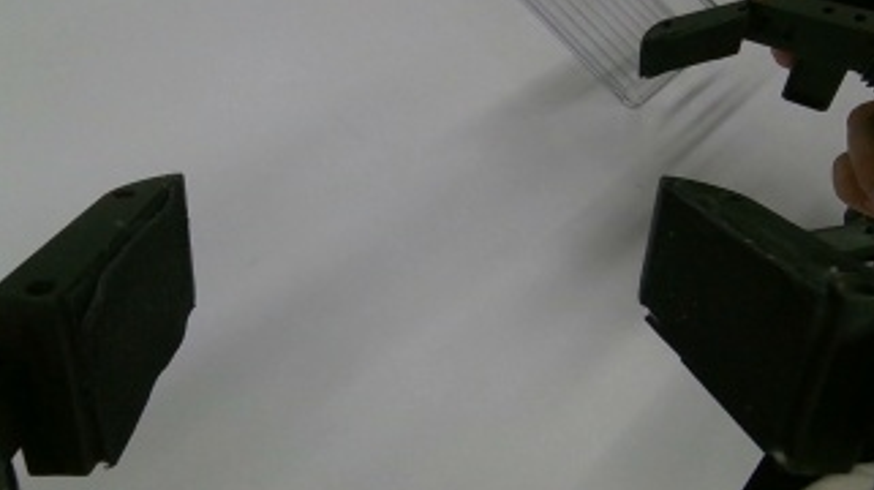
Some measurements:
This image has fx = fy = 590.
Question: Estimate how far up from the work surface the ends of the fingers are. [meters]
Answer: 0.132 m.

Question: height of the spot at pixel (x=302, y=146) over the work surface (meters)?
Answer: 0.000 m.

